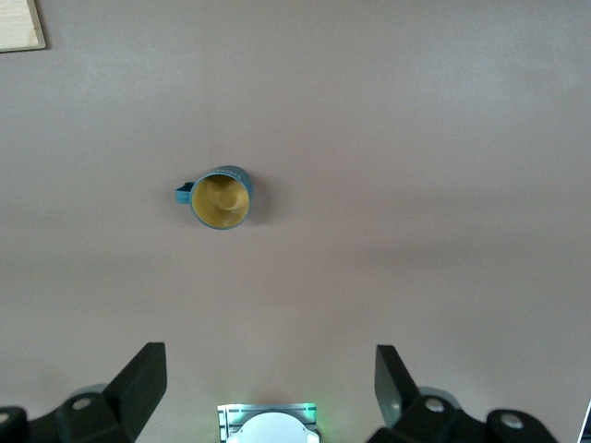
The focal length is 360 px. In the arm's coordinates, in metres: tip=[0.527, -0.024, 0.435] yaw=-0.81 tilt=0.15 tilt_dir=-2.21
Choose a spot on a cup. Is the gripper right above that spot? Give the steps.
Cup: pixel (220, 196)
Spot straight below the gripper: (281, 189)
Error right in the picture ≈ -0.099 m
Error up in the picture ≈ -0.008 m
Picture right, in the arm's axes = (cos(yaw), sin(yaw)) = (cos(-0.81), sin(-0.81)) = (0.689, -0.724)
Picture up, in the arm's axes = (-sin(yaw), cos(yaw)) = (0.724, 0.689)
Move = error right · picture right + error up · picture up = -0.099 · (0.689, -0.724) + (-0.008) · (0.724, 0.689) = (-0.074, 0.066) m
Goal = tip + move = (0.527, -0.024) + (-0.074, 0.066) = (0.453, 0.042) m
Distance to move = √((-0.074)² + 0.066²) = 0.099 m
Lined up (within 0.02 m)? 0.099 ≥ 0.02, so no
